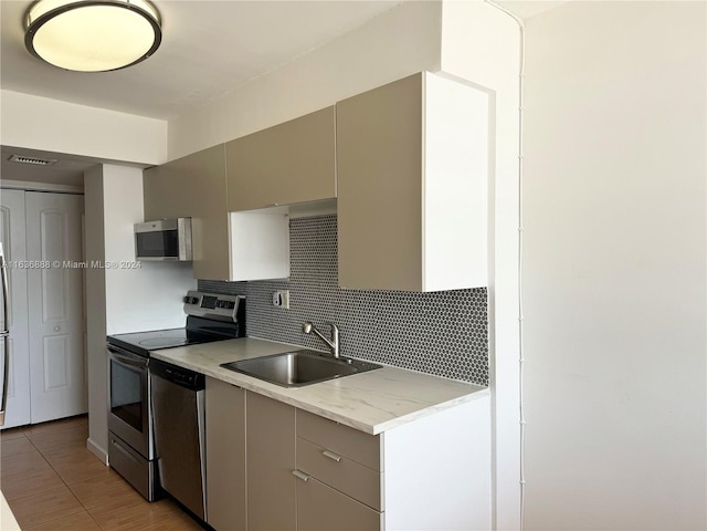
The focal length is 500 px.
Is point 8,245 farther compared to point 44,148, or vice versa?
point 8,245

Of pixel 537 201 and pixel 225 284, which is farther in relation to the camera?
pixel 225 284

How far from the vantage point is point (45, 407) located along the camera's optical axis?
4305 millimetres

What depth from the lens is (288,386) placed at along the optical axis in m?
2.01

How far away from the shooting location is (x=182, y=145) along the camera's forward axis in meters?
3.18

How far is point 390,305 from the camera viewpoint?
2.35 meters

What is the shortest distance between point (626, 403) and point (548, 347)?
334 mm

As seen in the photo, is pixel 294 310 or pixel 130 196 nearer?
pixel 294 310

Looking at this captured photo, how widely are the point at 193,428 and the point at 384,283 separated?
1329mm

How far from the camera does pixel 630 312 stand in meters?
1.77

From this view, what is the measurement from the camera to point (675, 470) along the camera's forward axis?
1.68m

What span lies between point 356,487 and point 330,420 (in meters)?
0.23

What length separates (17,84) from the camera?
8.46 ft

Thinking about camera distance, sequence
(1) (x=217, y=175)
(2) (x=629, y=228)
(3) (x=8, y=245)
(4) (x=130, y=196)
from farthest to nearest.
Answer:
(3) (x=8, y=245) > (4) (x=130, y=196) > (1) (x=217, y=175) > (2) (x=629, y=228)

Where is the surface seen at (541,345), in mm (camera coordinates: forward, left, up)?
(2014, -765, -325)

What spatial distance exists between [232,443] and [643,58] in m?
2.24

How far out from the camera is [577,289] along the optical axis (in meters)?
1.90

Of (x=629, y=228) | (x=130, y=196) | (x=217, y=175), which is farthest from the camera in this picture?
(x=130, y=196)

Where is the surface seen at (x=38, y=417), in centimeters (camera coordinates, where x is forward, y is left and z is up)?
(426, 271, -130)

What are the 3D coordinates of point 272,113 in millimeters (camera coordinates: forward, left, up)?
(2482, 407, 761)

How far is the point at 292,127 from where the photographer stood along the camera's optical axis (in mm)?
2242

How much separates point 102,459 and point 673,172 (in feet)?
12.2

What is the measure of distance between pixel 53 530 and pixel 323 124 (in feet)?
8.17
